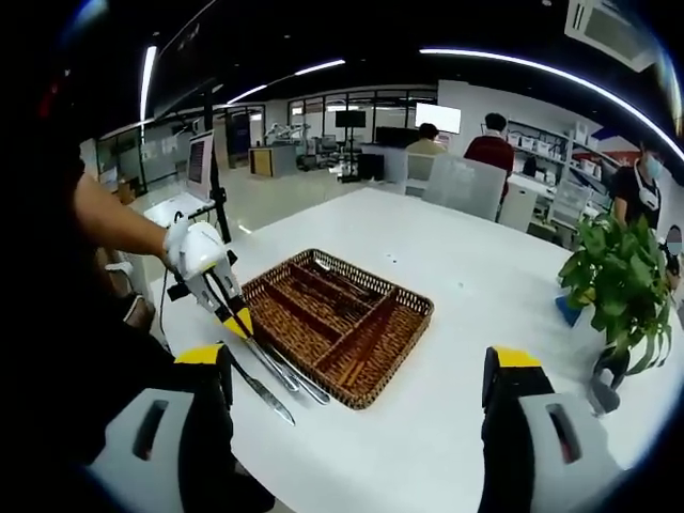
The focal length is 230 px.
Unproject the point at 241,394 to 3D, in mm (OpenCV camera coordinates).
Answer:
(-197, 252, 295)

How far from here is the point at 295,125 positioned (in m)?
5.438

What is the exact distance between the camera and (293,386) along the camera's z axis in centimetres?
32.3

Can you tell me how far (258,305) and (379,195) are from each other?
37.14 inches

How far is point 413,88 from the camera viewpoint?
15.721ft

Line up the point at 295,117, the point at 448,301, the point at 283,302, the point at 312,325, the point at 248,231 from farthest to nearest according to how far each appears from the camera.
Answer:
the point at 295,117
the point at 248,231
the point at 448,301
the point at 283,302
the point at 312,325

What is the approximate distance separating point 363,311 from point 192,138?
931 mm

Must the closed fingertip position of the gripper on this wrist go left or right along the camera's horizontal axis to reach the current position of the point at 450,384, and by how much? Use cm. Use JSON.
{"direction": "right", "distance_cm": 16.0}

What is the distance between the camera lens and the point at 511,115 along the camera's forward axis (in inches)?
134.37

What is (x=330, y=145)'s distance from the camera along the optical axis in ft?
18.362

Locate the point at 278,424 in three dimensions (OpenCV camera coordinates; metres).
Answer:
(-0.120, 0.276, 0.260)

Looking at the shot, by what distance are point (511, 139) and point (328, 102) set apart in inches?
199.78

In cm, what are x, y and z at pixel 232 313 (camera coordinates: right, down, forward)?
(-19.3, 10.1, 31.0)

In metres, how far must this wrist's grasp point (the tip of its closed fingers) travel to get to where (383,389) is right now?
0.248

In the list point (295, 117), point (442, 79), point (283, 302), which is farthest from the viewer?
point (295, 117)

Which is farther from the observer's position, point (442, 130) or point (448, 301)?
point (442, 130)

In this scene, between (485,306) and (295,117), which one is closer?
(485,306)

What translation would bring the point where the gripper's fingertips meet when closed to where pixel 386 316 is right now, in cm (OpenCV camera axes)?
(5.5, 8.4, 32.2)

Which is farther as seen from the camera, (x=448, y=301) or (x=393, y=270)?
(x=393, y=270)

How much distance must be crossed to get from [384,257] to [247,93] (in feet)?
22.359

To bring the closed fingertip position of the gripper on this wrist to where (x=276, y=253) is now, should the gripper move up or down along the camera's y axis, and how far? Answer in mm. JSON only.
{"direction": "up", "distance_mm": 42}

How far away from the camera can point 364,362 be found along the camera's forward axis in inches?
14.08

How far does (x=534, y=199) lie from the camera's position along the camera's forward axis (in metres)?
2.016

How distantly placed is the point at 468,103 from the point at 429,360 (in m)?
5.733

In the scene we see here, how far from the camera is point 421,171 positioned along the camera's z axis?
209.7cm

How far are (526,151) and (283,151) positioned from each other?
17.959 ft

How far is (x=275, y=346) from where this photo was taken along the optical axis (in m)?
0.367
